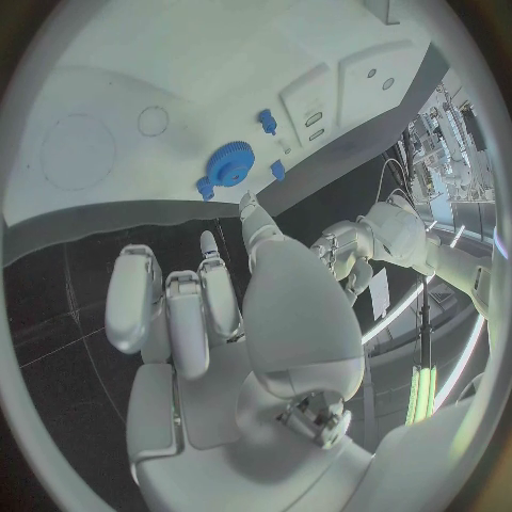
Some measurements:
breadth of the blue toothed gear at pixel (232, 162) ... 5 cm
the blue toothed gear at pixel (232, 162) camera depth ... 15 cm
